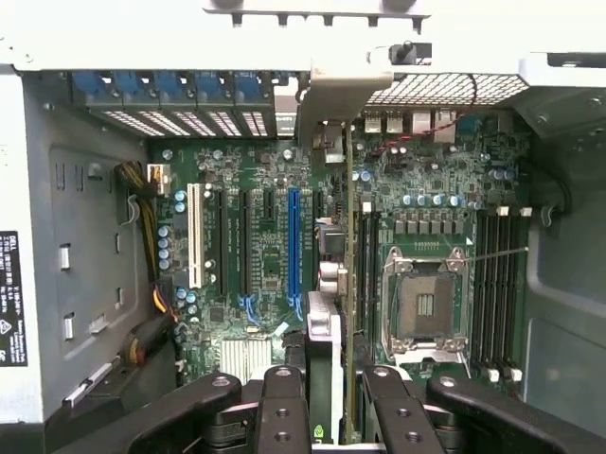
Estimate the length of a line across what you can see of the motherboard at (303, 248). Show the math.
Physical span ~ 31.0 cm
Edges: (159, 248), (519, 248)
Apparent span = 519 - 159 = 360 px
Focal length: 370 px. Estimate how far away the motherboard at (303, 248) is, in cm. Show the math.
Depth = focal length * physical span / apparent span = 370 * 31.0 / 360 = 31.9 cm
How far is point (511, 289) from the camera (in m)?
0.325
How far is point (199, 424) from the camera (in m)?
0.091
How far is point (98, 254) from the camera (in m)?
0.231
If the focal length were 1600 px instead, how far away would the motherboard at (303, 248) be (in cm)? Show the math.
Depth = focal length * physical span / apparent span = 1600 * 31.0 / 360 = 137.8 cm
